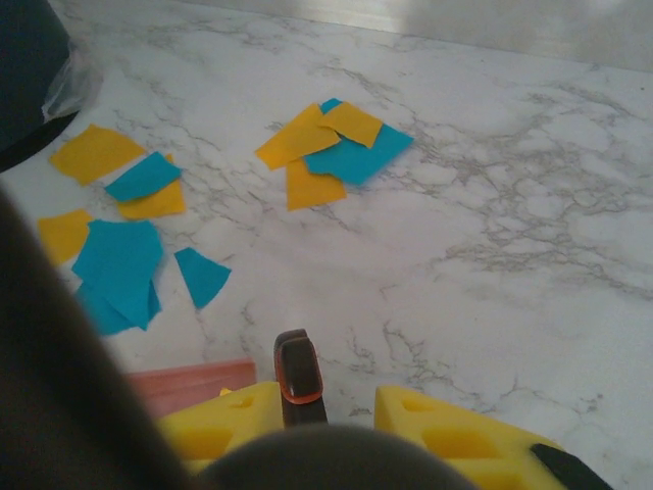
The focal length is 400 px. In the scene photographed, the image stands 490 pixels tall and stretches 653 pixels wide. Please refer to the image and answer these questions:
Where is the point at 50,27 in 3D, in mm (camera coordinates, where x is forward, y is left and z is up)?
(359, 248, 199)

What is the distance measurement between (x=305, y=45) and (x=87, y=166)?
0.831ft

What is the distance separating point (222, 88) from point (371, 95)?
0.491ft

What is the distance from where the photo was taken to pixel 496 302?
0.958 ft

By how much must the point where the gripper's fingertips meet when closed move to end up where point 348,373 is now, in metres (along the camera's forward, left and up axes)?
(0.176, -0.014, -0.048)

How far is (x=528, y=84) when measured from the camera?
40.1 centimetres

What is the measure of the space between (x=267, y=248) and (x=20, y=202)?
218 millimetres

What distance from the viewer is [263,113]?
1.262 ft

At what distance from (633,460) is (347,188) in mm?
266

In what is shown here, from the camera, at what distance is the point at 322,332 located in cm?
28.3

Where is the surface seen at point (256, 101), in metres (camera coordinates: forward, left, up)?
(0.393, 0.068, 0.144)

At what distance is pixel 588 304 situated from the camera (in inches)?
11.44

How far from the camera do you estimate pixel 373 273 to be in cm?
30.5

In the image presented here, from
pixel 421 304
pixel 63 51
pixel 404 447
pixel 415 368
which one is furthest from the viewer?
pixel 63 51

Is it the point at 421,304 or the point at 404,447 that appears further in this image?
the point at 421,304

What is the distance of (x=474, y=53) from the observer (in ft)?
1.392

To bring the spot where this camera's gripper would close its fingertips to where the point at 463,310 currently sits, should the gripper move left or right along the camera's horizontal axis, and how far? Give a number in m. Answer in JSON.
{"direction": "right", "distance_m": 0.099}

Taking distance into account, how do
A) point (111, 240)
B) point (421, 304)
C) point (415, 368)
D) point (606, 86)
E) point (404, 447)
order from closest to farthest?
point (404, 447), point (415, 368), point (421, 304), point (111, 240), point (606, 86)

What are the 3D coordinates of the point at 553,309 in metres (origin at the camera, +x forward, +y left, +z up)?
(0.289, -0.165, -0.045)

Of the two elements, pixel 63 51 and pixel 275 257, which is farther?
pixel 63 51

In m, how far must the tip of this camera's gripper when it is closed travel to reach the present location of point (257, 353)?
0.193

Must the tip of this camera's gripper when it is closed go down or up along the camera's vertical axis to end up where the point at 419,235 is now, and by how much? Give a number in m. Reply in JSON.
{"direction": "up", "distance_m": 0.046}

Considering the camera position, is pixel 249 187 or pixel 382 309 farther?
pixel 249 187

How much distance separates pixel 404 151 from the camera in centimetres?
36.1

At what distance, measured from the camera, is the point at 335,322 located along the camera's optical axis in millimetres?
286

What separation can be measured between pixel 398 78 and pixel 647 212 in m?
0.252

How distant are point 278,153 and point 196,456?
31.5 cm
